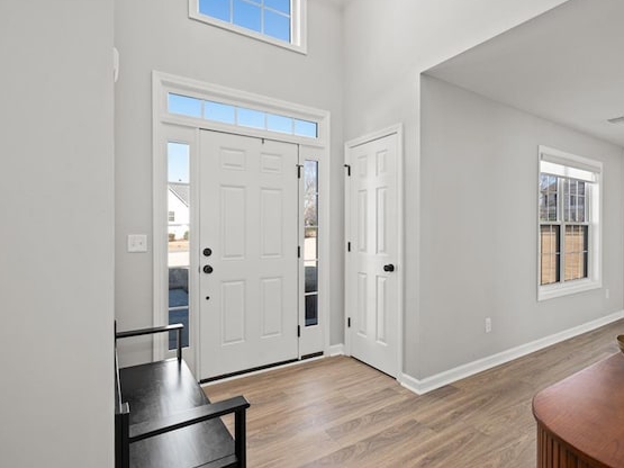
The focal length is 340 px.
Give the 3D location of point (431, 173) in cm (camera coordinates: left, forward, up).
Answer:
(-95, 273, 48)

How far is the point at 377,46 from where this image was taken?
309 centimetres

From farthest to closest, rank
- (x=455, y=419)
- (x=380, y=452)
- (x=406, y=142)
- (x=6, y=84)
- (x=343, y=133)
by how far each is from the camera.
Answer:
(x=343, y=133), (x=406, y=142), (x=455, y=419), (x=380, y=452), (x=6, y=84)

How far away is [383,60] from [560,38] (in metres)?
1.28

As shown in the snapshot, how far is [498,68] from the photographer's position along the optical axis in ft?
8.45

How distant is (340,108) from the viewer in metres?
3.45

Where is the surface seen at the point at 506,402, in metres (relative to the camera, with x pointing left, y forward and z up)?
(-1.42, 2.53, -1.23)

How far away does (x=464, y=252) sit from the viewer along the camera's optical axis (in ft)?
9.78

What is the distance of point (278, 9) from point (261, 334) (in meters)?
3.03

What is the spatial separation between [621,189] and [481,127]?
3.57 metres

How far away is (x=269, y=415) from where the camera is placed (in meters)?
2.31

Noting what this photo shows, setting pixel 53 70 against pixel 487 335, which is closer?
pixel 53 70

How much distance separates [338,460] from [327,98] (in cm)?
298

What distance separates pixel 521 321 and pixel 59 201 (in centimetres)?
393

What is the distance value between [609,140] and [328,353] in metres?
4.77

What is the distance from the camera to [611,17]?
196 centimetres

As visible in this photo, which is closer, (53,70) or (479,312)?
(53,70)

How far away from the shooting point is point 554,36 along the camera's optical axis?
7.07ft

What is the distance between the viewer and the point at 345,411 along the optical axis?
238 cm

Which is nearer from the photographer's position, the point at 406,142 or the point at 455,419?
the point at 455,419

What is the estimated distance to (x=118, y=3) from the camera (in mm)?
2410

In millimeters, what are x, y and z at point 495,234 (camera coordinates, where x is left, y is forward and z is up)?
(-1713, 3233, -4)

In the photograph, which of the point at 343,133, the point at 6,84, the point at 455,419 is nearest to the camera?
the point at 6,84
